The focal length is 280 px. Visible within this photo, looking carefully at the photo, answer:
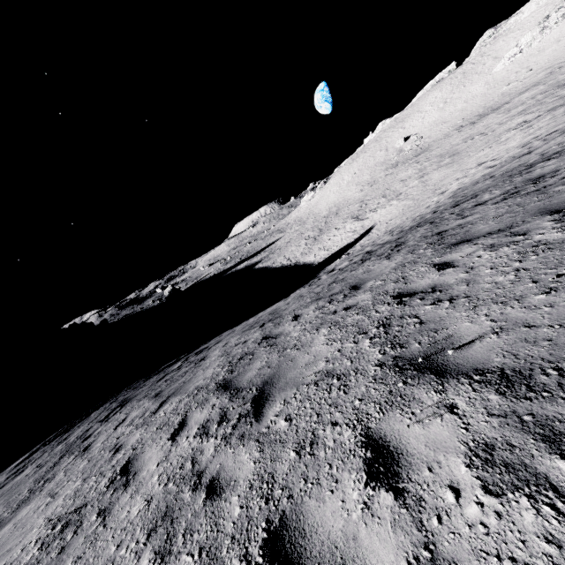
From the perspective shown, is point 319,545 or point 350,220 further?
point 350,220

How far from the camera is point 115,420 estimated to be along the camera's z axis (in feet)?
28.9

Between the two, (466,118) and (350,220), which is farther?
(466,118)

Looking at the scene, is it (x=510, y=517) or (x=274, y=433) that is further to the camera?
(x=274, y=433)

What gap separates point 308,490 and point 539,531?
1.63 meters

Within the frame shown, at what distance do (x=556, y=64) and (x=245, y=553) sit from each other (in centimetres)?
5865

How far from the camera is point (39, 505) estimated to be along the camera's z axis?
5.83 metres

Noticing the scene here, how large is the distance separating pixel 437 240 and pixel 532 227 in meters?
2.71

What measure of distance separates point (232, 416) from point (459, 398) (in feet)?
10.8

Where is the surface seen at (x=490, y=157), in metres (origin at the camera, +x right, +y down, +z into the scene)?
(15.64, -9.40, 21.25)

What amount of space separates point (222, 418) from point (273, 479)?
1.99 m

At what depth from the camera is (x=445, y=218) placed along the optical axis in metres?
9.99

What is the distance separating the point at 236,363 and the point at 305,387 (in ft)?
11.3

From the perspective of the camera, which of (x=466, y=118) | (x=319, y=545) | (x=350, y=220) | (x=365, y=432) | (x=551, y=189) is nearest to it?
(x=319, y=545)

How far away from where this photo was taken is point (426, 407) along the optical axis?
260 centimetres

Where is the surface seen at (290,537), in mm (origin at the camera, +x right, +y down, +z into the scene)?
(67, 2032, 2254)

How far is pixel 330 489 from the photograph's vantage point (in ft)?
7.99

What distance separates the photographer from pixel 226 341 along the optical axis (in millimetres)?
11906

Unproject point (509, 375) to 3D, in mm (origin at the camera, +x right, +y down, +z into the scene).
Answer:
(1939, 795, 2410)

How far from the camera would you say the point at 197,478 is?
357 centimetres

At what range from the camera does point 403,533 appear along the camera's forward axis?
1861mm

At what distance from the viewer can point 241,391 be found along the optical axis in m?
5.17

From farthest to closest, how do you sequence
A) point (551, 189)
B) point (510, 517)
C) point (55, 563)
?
point (551, 189) → point (55, 563) → point (510, 517)
